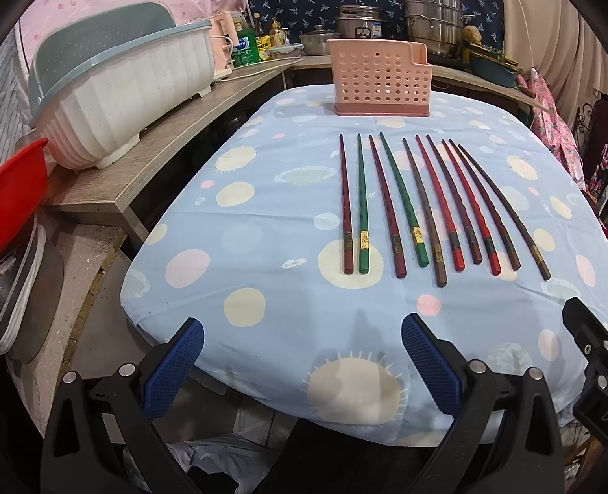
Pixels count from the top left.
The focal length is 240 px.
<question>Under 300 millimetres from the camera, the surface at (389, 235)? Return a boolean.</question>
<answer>true</answer>
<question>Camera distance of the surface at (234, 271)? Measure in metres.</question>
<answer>0.203 metres</answer>
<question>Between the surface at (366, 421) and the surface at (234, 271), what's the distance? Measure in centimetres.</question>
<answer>15.8 centimetres</answer>
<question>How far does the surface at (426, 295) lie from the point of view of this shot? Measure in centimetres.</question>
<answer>16.4 centimetres</answer>
